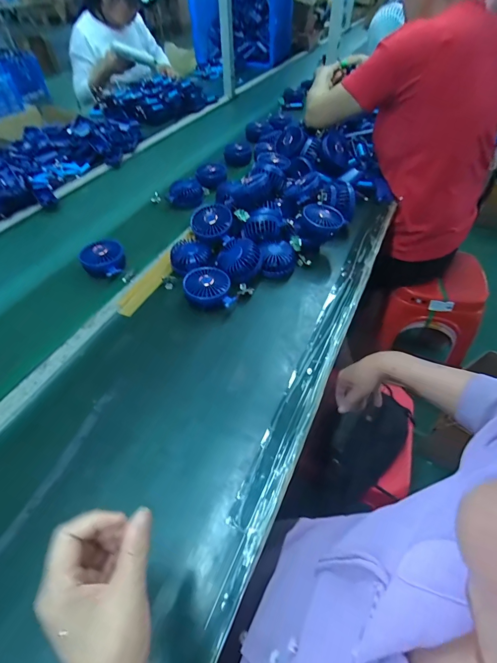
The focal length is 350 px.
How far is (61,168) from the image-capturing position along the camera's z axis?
958mm

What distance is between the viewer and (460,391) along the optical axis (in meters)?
0.482

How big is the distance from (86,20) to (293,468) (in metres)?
1.708

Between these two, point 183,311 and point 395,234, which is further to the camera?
point 395,234

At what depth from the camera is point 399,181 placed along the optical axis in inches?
50.43

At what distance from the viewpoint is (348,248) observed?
0.773 m

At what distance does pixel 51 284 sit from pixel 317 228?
55.3cm

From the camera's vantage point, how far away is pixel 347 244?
780 millimetres

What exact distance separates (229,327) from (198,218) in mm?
237

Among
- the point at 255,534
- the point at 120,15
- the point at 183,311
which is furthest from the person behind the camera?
the point at 120,15

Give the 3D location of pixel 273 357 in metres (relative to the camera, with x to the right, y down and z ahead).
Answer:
(0.043, 0.044, 0.592)

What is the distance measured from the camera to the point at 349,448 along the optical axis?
0.693m

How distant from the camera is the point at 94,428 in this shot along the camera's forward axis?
504 mm

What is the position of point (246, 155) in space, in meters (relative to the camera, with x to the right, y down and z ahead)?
(-0.005, -0.508, 1.002)

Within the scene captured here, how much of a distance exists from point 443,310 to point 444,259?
153 mm

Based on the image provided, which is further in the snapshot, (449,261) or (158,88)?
(158,88)

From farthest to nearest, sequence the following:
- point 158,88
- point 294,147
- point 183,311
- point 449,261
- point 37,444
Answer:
1. point 158,88
2. point 449,261
3. point 294,147
4. point 183,311
5. point 37,444

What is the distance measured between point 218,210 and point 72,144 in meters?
0.625

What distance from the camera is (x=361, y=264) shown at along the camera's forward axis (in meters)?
0.749

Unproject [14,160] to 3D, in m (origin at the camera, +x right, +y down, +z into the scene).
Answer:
(-0.655, -0.479, 0.971)

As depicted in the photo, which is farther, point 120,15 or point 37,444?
point 120,15

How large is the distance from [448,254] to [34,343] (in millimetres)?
1095

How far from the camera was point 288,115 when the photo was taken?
1.119 m
